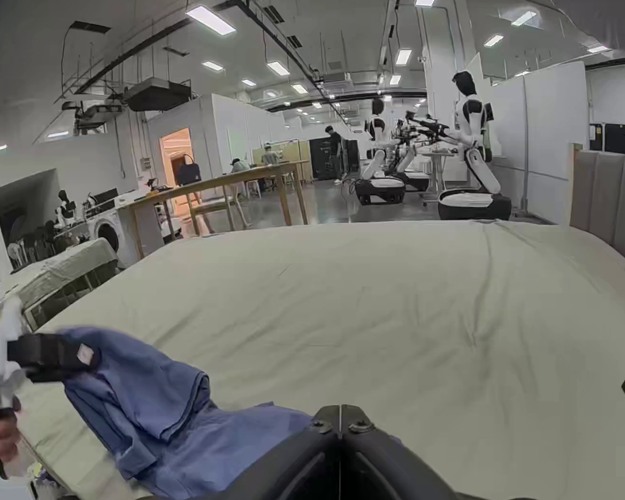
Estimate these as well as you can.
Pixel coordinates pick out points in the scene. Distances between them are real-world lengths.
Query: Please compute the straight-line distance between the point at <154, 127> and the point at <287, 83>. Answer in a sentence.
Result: Measured point to point, the point at <154, 127> and the point at <287, 83> are 13.3 feet apart.
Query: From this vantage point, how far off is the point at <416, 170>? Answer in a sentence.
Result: The camera is separated from the point at <416, 170> by 15.6 feet.
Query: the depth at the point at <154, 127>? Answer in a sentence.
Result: From where the picture was taken, the point at <154, 127> is about 22.0 feet away.
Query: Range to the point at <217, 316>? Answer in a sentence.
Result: In this image, the depth of the point at <217, 316> is roughly 1.8 feet.
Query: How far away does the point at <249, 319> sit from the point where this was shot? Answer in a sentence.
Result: The image puts the point at <249, 319> at a depth of 1.7 feet.
